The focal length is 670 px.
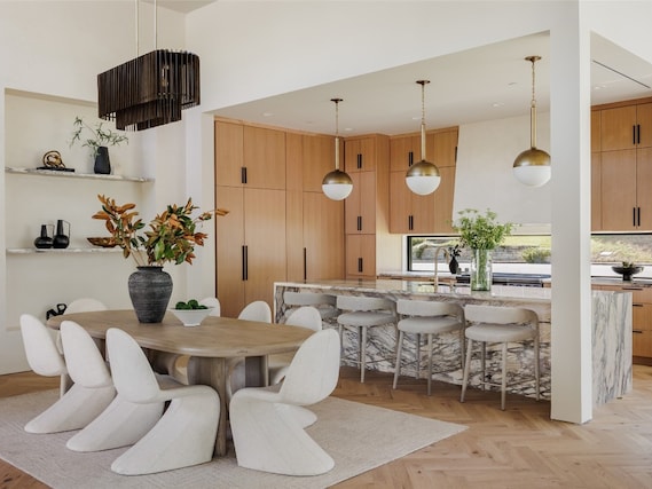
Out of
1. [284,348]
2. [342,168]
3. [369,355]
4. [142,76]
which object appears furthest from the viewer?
[342,168]

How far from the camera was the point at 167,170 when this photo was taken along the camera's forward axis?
24.2 feet

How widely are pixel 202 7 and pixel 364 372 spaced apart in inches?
167

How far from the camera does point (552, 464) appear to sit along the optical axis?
3.64 meters

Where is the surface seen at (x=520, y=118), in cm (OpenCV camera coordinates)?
(221, -143, 751)

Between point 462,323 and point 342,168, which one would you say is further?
point 342,168

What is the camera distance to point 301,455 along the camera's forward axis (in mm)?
3529

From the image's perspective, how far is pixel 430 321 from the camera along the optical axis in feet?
17.3

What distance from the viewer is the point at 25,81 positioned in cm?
634

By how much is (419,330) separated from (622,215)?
115 inches

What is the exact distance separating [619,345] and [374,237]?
4101 mm

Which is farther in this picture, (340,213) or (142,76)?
(340,213)

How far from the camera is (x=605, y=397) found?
16.0 feet

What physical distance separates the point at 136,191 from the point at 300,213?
2.05m

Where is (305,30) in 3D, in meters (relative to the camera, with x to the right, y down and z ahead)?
(-0.19, -1.93, 6.02)

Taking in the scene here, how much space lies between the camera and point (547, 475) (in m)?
3.48

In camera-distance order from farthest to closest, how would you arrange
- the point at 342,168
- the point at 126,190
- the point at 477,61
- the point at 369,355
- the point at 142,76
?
the point at 342,168 → the point at 126,190 → the point at 369,355 → the point at 477,61 → the point at 142,76

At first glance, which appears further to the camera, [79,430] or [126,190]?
[126,190]

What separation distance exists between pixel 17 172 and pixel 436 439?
4.69 meters

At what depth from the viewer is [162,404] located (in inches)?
163

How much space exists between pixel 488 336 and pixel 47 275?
4541 millimetres

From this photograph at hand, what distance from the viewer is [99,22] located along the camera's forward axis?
6883 mm

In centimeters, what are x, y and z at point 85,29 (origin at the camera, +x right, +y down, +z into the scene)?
(-243, -217, 678)
